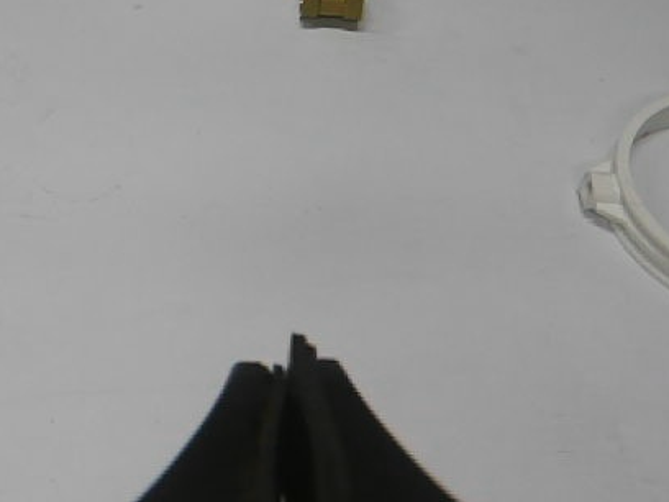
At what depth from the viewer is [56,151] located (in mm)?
375

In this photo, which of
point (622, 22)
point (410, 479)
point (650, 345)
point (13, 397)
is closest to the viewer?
point (410, 479)

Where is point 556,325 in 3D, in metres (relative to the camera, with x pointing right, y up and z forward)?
(0.096, -0.032, 0.358)

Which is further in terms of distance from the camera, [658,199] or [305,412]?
[658,199]

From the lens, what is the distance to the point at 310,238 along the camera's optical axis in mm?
367

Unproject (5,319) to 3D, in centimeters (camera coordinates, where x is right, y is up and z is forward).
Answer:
(-13.5, -2.8, 32.6)

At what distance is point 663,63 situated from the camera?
462 millimetres

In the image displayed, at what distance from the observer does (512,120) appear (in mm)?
424

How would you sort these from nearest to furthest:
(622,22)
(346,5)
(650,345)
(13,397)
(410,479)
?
(410,479) < (13,397) < (650,345) < (346,5) < (622,22)

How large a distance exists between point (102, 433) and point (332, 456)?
0.786 feet

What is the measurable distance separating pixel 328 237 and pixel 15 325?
0.140 m

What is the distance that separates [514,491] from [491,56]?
0.787ft

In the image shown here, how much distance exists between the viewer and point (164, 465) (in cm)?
30.1

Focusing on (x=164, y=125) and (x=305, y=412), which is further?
(x=164, y=125)

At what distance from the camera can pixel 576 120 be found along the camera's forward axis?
0.429 metres

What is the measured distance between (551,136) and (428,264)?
4.27 inches

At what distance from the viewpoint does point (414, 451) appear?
0.316m

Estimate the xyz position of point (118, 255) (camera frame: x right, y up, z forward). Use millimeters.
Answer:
(-95, -2, 349)

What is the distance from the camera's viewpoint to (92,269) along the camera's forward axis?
13.52 inches

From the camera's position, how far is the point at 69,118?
1.271ft

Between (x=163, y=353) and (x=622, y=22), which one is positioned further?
(x=622, y=22)

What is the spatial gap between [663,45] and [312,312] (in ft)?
0.896

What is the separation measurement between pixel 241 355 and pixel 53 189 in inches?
4.73
